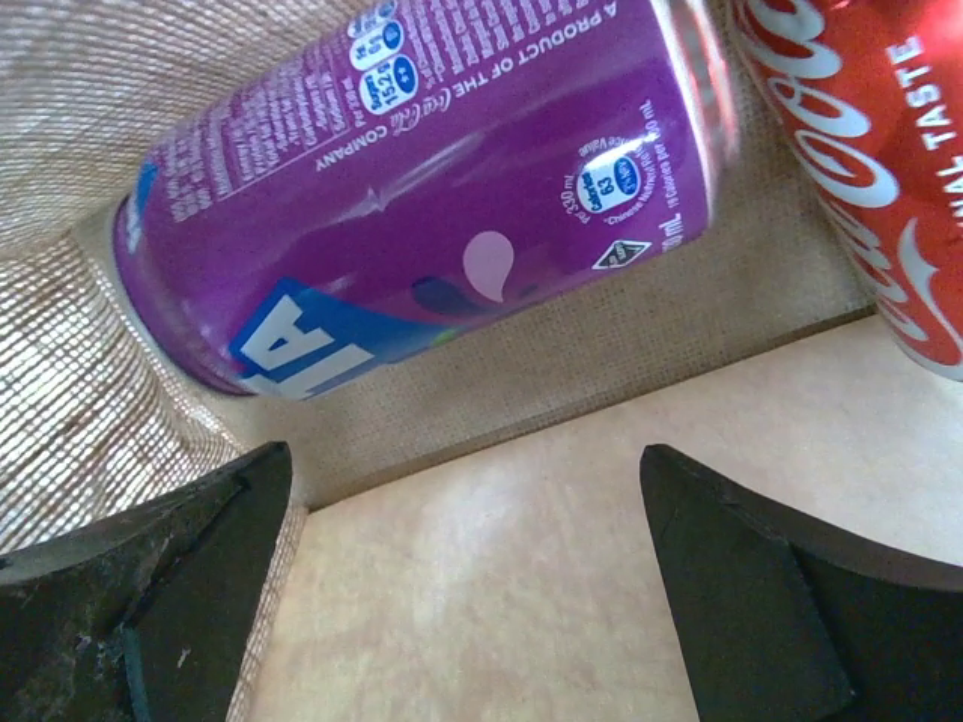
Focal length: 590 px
If you widened the canvas to add room next to the purple can located at (x=453, y=161) on the side away from the red can located at (x=861, y=75), which edge would you extend, right or left?
left
Shove the purple can located at (x=453, y=161) toward the red can located at (x=861, y=75): does it go right or left in this picture?
right
